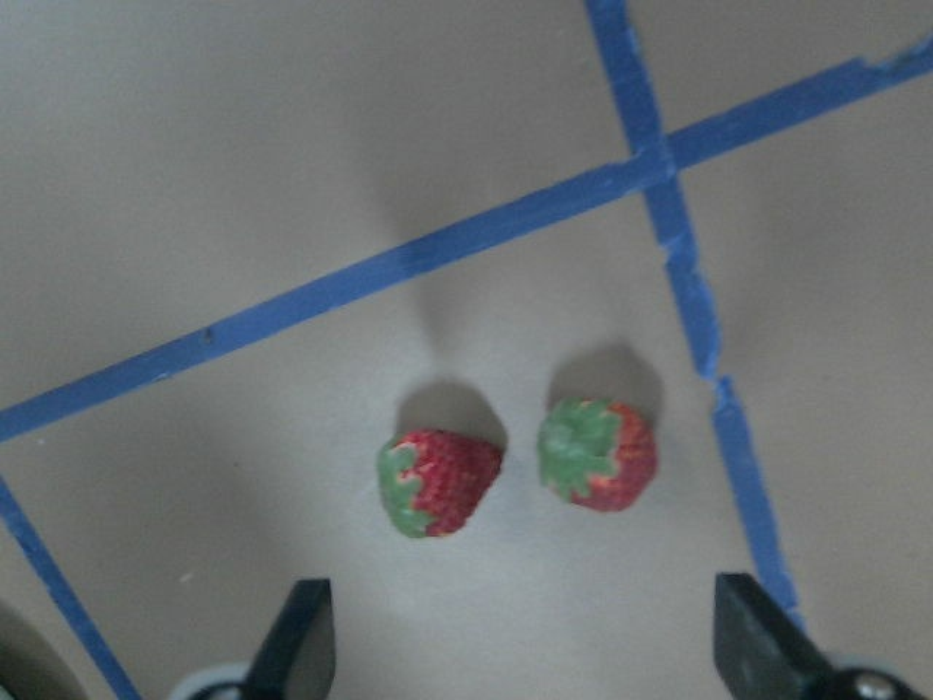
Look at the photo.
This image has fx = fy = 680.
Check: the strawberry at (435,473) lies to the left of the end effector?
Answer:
yes
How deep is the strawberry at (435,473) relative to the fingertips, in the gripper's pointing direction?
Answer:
approx. 2.5cm
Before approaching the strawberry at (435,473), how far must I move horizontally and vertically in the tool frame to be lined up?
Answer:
left by 2.1cm and up by 2.3cm
